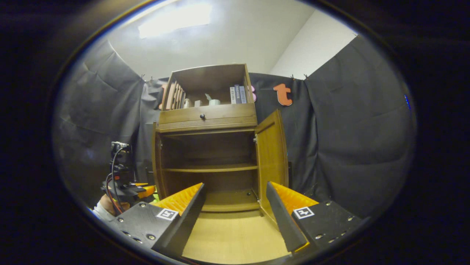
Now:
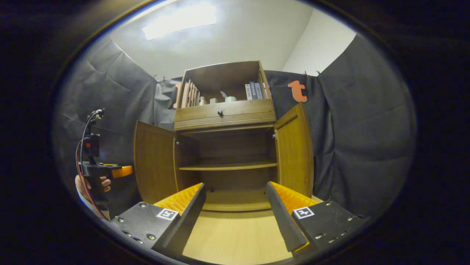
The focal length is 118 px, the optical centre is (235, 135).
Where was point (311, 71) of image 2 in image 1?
[299, 75]
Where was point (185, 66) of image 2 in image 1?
[173, 67]
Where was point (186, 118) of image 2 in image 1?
[170, 121]
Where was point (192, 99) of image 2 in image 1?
[177, 100]
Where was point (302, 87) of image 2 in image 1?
[288, 90]
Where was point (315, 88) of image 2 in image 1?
[301, 92]
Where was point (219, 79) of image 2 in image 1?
[205, 81]
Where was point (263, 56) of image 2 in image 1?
[252, 58]
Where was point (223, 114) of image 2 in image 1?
[205, 118]
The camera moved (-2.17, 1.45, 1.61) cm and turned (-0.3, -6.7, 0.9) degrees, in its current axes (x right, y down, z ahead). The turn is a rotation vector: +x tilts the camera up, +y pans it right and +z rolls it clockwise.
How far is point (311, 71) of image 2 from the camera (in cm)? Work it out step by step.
Same point in image 1: (299, 75)
Lens distortion: too large to triangulate
Estimated depth ~ 96.2 cm
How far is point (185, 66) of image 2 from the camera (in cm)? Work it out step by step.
Same point in image 1: (173, 67)
Lens distortion: too large to triangulate
Estimated depth ~ 150.7 cm
